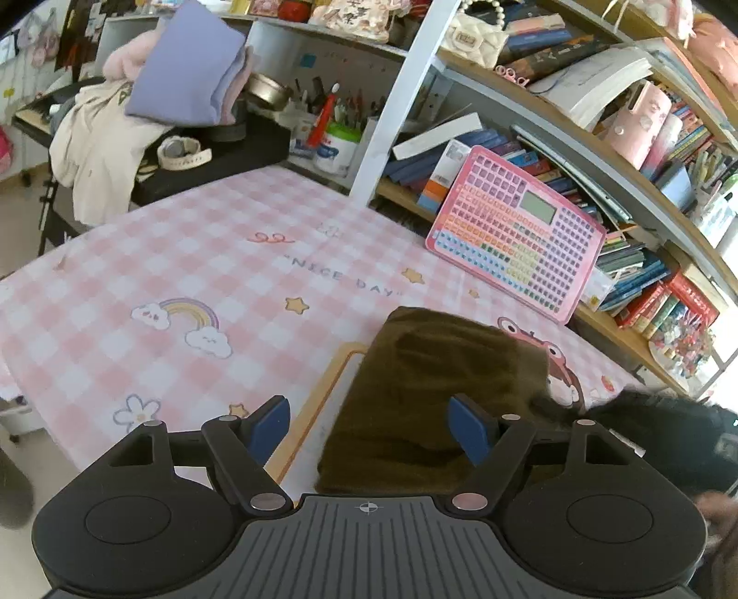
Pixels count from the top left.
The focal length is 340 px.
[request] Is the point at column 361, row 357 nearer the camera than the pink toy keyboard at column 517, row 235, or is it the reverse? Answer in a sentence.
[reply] Between the point at column 361, row 357 and the pink toy keyboard at column 517, row 235, the lens is nearest to the point at column 361, row 357.
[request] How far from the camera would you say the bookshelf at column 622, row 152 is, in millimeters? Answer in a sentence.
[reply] The depth of the bookshelf at column 622, row 152 is 415 millimeters.
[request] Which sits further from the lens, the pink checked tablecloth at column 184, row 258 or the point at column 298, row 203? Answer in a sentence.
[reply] Depth comparison of the point at column 298, row 203 and the pink checked tablecloth at column 184, row 258: the farther is the point at column 298, row 203.
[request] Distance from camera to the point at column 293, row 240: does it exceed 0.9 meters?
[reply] no
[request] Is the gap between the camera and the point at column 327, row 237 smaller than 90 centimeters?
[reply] yes
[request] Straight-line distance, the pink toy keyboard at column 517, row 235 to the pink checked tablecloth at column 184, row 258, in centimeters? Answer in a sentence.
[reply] Measured in 3D, the distance from the pink toy keyboard at column 517, row 235 to the pink checked tablecloth at column 184, row 258 is 52.1 centimeters.
